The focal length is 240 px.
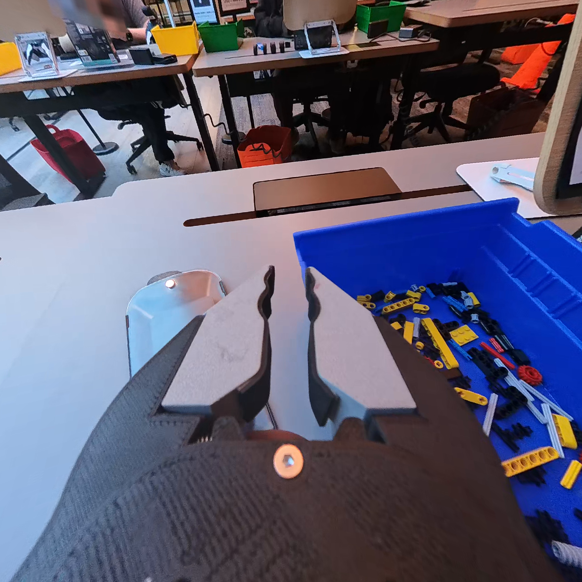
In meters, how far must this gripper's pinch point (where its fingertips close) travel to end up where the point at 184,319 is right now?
0.174

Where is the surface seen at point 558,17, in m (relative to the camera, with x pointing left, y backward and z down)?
(-1.497, -1.368, -1.534)

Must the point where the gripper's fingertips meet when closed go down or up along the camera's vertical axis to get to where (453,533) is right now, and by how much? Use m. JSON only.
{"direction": "down", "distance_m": 0.056}

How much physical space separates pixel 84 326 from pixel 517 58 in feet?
17.993

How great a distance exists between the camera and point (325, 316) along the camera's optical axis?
0.095 meters

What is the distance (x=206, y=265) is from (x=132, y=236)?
0.500 ft

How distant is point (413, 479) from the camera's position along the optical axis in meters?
0.047

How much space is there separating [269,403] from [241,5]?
240.8cm

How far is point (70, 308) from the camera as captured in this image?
307 millimetres

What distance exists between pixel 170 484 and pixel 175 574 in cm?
1.3

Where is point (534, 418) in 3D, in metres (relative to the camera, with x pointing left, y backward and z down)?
(-0.202, -0.203, 0.105)

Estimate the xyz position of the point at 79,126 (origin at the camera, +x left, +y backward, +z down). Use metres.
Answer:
(2.425, -2.796, -1.883)

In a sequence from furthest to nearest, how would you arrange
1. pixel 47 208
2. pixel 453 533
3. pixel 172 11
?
pixel 172 11, pixel 47 208, pixel 453 533

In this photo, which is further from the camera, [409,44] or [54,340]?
[409,44]

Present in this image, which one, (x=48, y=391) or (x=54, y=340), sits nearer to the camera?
(x=48, y=391)

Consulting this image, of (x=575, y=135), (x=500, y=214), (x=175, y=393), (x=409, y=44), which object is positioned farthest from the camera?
(x=409, y=44)

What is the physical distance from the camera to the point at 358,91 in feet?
5.775

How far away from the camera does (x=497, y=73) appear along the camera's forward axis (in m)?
1.682

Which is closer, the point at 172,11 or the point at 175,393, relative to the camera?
the point at 175,393

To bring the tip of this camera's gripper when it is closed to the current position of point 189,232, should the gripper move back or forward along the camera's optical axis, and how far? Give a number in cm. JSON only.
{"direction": "forward", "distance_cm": 23.5}

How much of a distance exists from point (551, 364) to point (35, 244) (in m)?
0.689

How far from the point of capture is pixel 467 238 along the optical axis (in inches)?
9.49

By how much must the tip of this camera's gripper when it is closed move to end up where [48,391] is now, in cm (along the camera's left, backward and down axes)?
(24.1, -9.1, 11.5)

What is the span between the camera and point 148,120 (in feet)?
5.296

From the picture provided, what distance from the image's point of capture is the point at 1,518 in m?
0.185

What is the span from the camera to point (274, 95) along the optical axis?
5.980 feet

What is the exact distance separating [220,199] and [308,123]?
2.150 m
